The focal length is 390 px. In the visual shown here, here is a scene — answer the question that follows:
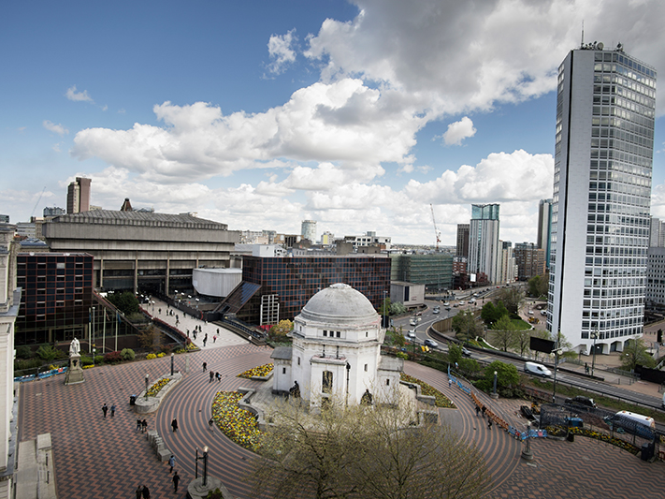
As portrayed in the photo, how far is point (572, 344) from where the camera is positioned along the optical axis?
2883 inches

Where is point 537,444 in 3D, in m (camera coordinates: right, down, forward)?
(18.32, 17.51, 35.94)

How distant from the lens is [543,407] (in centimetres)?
4037

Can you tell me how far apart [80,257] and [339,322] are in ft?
145

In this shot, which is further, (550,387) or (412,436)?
(550,387)

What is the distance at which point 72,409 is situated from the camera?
35.9 m

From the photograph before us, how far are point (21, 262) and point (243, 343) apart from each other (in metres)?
34.2

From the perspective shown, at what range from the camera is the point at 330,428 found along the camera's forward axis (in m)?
23.4

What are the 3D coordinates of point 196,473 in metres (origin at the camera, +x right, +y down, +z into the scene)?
(-9.04, 14.86, 25.67)

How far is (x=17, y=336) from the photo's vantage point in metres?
53.4

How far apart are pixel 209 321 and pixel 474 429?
52797 millimetres

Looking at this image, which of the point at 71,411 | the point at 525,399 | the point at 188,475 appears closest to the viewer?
the point at 188,475

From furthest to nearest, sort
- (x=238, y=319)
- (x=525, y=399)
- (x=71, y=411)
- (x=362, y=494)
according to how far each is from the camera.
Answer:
(x=238, y=319)
(x=525, y=399)
(x=71, y=411)
(x=362, y=494)

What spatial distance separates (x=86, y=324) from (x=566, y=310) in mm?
82502

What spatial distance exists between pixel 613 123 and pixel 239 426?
77452 mm

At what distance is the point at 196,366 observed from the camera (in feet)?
164

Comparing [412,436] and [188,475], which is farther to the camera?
[188,475]

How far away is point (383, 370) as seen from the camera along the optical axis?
41350 mm

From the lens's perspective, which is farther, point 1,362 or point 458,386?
point 458,386

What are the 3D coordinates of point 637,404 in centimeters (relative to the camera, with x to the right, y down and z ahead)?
(3497, 1790, 4647)

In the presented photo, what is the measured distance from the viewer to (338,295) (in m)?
41.5

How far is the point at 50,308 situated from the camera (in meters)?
56.6

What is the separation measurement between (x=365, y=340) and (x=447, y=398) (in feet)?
43.2
